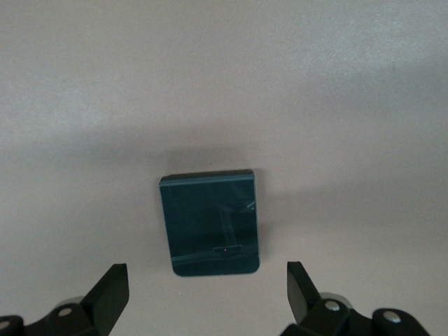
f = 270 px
How far off are the gripper fingertips from the phone at 210,224, in m? Answer: 0.045 meters
